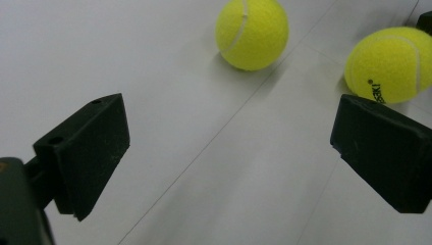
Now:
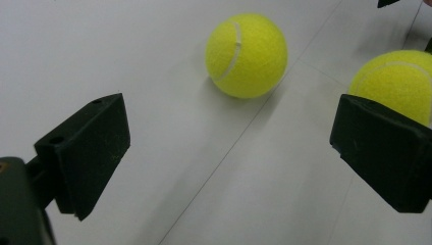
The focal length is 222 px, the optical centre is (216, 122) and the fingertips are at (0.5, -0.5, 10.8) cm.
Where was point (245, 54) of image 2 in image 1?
[250, 25]
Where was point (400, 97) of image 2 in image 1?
[389, 66]
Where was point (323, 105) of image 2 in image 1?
[322, 82]
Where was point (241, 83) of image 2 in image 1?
[247, 52]
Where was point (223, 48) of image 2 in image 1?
[231, 20]
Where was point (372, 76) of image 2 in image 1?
[365, 49]
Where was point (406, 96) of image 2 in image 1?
[393, 65]
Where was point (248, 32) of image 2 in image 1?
[253, 6]
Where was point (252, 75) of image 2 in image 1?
[256, 44]
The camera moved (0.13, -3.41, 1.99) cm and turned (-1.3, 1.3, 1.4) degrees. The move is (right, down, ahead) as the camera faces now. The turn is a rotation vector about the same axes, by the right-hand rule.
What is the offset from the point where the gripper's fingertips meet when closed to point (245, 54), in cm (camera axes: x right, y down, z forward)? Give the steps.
Match in image 1: (250, 25)
Lens distortion: small
With the camera's turn undone = (250, 25) rotated by (1.3, -1.3, -1.4) degrees = (243, 19)
Disparity in y = 19 - 54 = -35 px
Pixels from centre = 19 - 122 = -103 px
Depth = (focal length * move down - pixels from centre * move ahead) / disparity = (222 * (-3.41) - (-103) * 1.99) / (-35) = (-757.02 - (-204.97)) / (-35) = -552.05 / (-35) = 15.8 cm
Right of the camera = (x - centre x) * depth / focal length = (245 - 216) * 15.8 / 222 = 2.1 cm
Down from the camera = (y - centre y) * depth / focal length = (54 - 122) * 15.8 / 222 = -4.8 cm
From the fingertips = (right, down, depth) - fingertips = (2.1, -4.8, 15.8) - (0.5, -0.5, 10.8) = (1.6, -4.3, 5.0) cm
If I closed now, would that point be between the fingertips? no
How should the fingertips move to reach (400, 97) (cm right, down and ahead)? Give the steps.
Match in image 1: (389, 66)
Lens distortion: small
With the camera's turn undone = (389, 66) rotated by (1.3, -1.3, -1.4) degrees = (381, 58)
Disparity in y = 58 - 97 = -39 px
Pixels from centre = 58 - 122 = -64 px
Depth = (focal length * move down - pixels from centre * move ahead) / disparity = (222 * (-3.41) - (-64) * 1.99) / (-39) = (-757.02 - (-127.36)) / (-39) = -629.66 / (-39) = 16.1 cm
Right of the camera ≈ 13.6 cm
Down from the camera ≈ -1.9 cm
From the fingertips = (right, down, depth) - fingertips = (13.6, -1.9, 16.1) - (0.5, -0.5, 10.8) = (13.1, -1.4, 5.3) cm
If I closed now, would that point be between the fingertips? no
